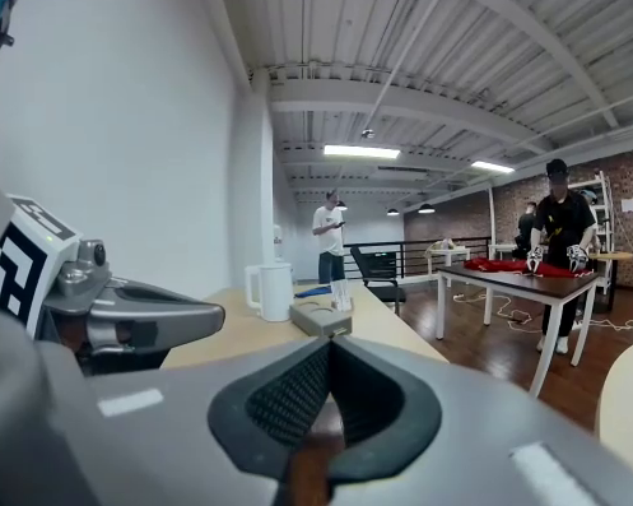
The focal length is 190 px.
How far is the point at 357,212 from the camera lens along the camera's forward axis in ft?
17.722

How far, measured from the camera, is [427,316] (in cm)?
225.2

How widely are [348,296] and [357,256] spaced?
1318 millimetres

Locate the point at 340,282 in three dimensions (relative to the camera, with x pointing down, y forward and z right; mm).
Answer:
(129, 829, 105)

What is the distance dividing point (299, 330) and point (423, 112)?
2744mm

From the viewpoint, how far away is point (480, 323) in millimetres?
1754

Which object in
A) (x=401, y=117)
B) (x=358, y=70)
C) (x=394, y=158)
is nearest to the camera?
(x=358, y=70)

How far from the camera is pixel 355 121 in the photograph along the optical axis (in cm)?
264.4

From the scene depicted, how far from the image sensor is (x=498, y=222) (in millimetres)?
3641

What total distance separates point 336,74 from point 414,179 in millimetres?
3769

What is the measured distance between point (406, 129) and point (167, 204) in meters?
3.607

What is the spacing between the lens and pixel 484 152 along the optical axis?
3072mm

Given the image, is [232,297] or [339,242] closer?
[232,297]

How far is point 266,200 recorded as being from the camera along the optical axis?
1.833 m

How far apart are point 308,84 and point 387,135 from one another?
1.938 metres

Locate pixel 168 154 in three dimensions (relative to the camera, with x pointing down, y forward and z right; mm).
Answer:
(-452, 732, -712)

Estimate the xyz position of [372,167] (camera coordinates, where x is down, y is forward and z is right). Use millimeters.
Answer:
(-2128, 4357, 1375)

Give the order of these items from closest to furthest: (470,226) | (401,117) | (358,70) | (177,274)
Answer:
(177,274)
(358,70)
(401,117)
(470,226)

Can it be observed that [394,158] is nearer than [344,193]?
Yes

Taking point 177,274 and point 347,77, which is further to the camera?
point 347,77

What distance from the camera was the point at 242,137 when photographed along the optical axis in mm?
1588

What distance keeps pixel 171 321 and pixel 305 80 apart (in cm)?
262.1

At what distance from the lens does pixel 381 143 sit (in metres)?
3.361
